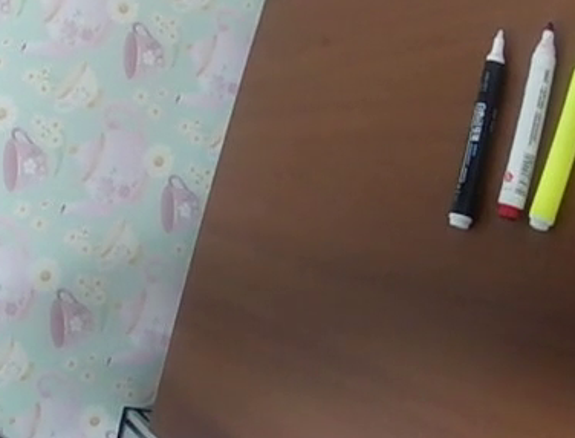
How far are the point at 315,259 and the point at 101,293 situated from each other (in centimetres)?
31.2

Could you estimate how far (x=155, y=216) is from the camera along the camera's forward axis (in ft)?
2.462

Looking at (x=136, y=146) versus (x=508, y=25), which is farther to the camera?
(x=136, y=146)

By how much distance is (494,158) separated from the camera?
0.397m

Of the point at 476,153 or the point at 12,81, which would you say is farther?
the point at 12,81

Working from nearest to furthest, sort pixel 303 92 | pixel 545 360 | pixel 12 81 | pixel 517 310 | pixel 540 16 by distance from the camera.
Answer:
pixel 545 360 → pixel 517 310 → pixel 540 16 → pixel 303 92 → pixel 12 81

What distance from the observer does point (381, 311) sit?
1.469 feet

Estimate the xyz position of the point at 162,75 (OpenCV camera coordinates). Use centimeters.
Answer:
(-14.6, -16.9, 74.0)

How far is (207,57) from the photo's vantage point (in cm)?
76.7

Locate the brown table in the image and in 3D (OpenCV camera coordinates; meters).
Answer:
(402, 336), at (0.077, 0.078, 0.425)

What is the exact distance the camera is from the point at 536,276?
1.151 feet

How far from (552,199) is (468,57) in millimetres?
144

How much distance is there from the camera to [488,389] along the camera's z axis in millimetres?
356

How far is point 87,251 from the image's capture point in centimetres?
71.0

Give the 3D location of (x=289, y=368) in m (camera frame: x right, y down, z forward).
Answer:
(0.002, 0.121, 0.517)

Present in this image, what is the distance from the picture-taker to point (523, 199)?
0.361 metres

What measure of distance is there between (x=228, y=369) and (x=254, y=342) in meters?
0.048

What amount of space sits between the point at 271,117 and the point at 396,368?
0.314 metres
